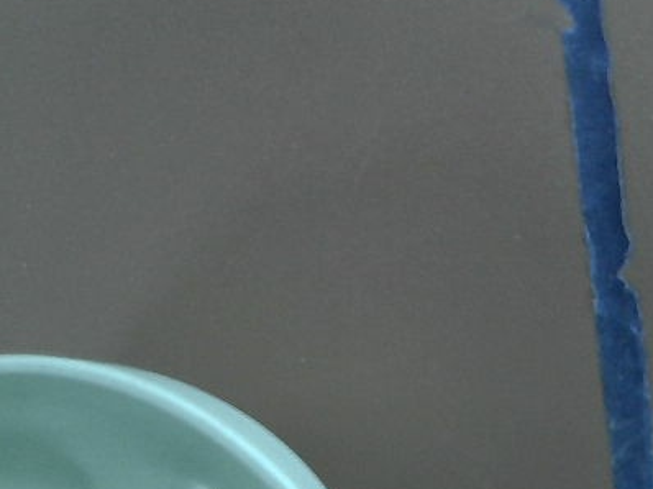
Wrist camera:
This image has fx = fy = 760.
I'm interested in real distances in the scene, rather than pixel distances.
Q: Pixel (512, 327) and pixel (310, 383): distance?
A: Around 0.050 m.
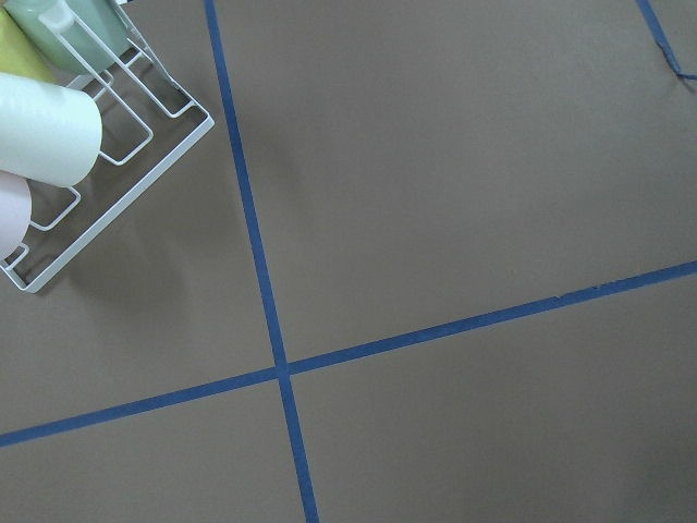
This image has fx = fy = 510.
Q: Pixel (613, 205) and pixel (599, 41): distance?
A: Around 0.158 m.
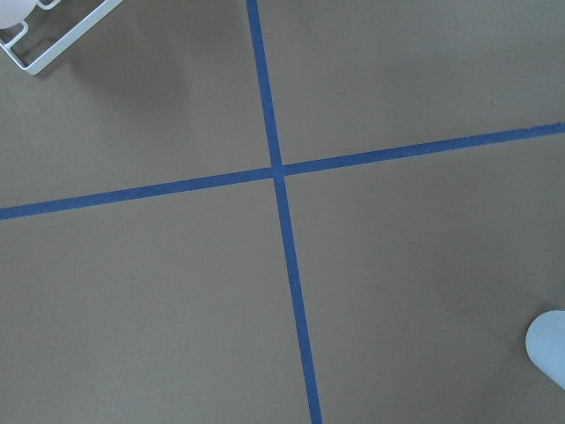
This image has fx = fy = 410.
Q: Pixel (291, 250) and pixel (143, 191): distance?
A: Around 0.145 m.
